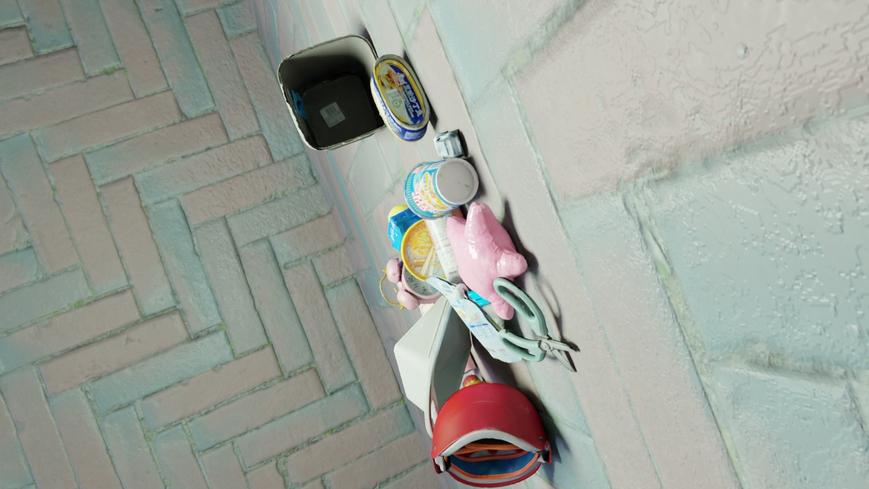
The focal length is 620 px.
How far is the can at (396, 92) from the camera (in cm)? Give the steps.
Edge pixels: (381, 55), (418, 140)
Actual span across the view ≈ 15.4 cm
Span in the image = √((418 - 381)² + (140 - 55)²) = 93 px
Distance from the camera = focal length · actual span / span in the image = 620 · 15.4 / 93 = 102.7 cm
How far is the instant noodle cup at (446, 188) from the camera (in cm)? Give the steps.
Edge pixels: (403, 187), (479, 187)
Actual span across the view ≈ 11.8 cm
Span in the image = 479 - 403 = 76 px
Distance from the camera = focal length · actual span / span in the image = 620 · 11.8 / 76 = 96.3 cm
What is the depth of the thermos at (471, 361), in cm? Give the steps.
Edge pixels: (428, 303), (474, 374)
Actual span across the view ≈ 19.3 cm
Span in the image = √((474 - 428)² + (374 - 303)²) = 85 px
Distance from the camera = focal length · actual span / span in the image = 620 · 19.3 / 85 = 140.8 cm
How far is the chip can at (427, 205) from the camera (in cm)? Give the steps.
Edge pixels: (438, 161), (452, 283)
Actual span across the view ≈ 21.3 cm
Span in the image = √((452 - 438)² + (283 - 161)²) = 123 px
Distance from the camera = focal length · actual span / span in the image = 620 · 21.3 / 123 = 107.4 cm
